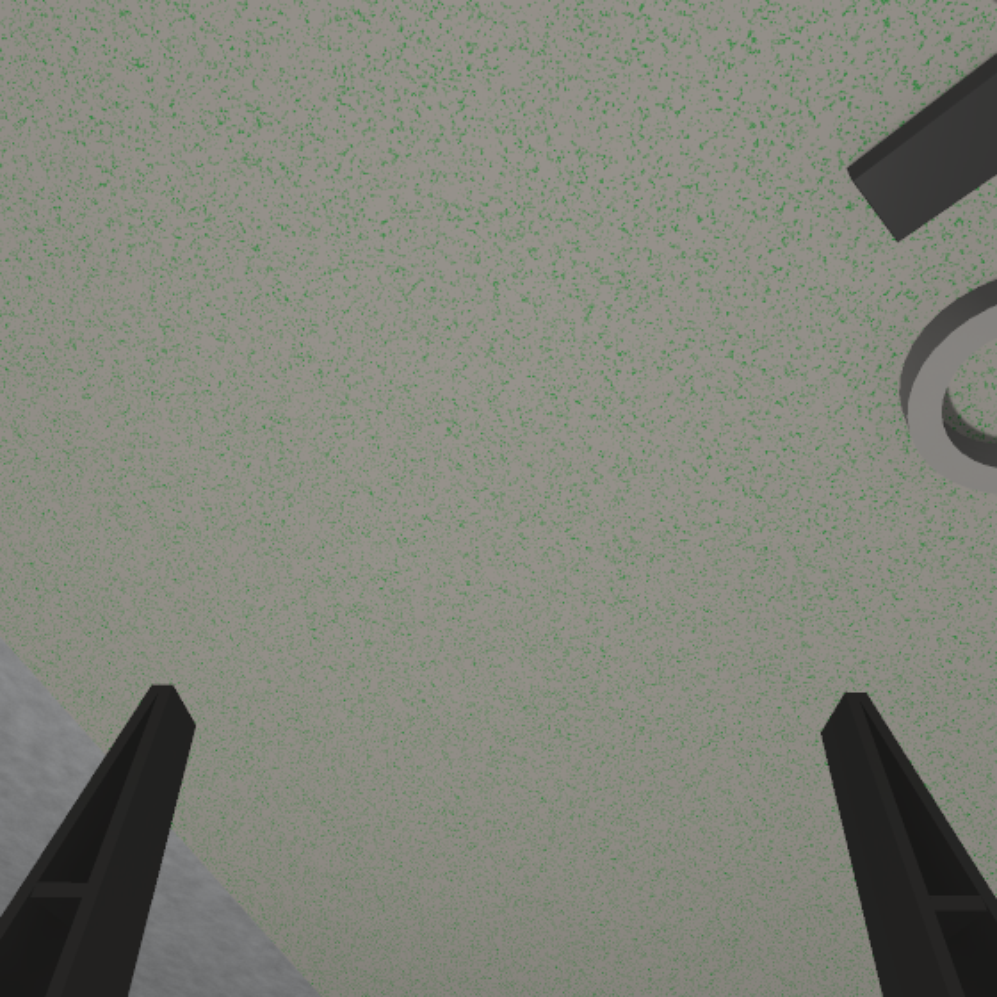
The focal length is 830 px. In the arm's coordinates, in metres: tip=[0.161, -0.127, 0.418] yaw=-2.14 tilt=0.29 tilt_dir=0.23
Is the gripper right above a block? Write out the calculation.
Block: pixel (933, 155)
Spot straight below the gripper: (653, 174)
Gap right in the image ≈ 0.111 m
Gap up in the image ≈ 0.019 m
Image right, in the arm's axes = (cos(yaw), sin(yaw)) = (cos(-2.14), sin(-2.14)) = (-0.539, -0.842)
Image up, in the arm's axes = (-sin(yaw), cos(yaw)) = (0.842, -0.539)
Move = gap right × image right + gap up × image up = 0.111 × (-0.539, -0.842) + 0.019 × (0.842, -0.539) = (-0.044, -0.104) m
Goal = tip + move = (0.161, -0.127) + (-0.044, -0.104) = (0.117, -0.231) m
Distance to move = √((-0.044)² + (-0.104)²) = 0.113 m
Lined up (within 0.02 m)? 0.113 ≥ 0.02, so no
